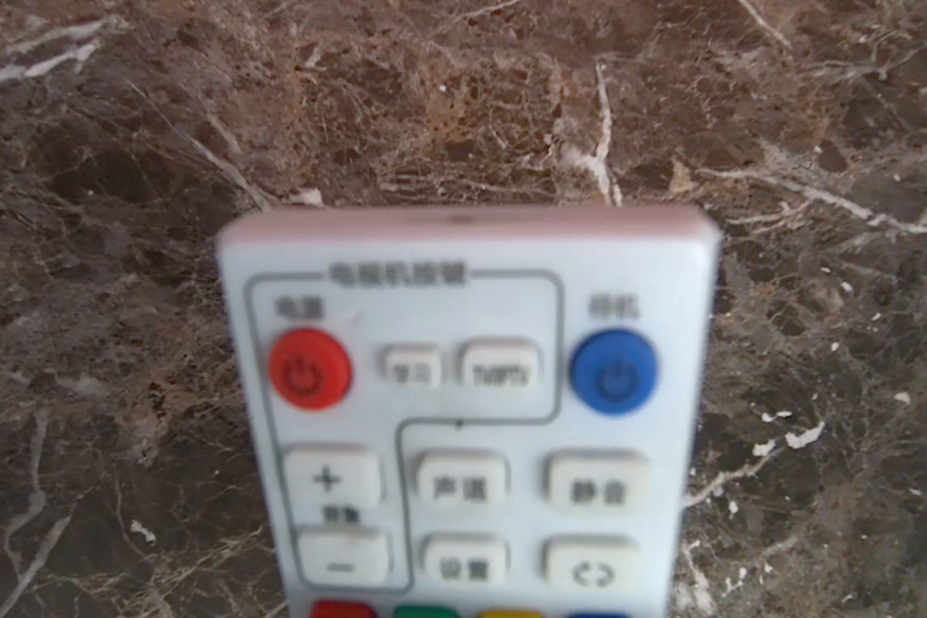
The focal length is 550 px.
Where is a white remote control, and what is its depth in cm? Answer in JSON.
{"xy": [474, 352], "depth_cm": 5.5}
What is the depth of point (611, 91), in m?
0.249
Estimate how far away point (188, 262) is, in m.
0.200
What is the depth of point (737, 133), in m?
0.260
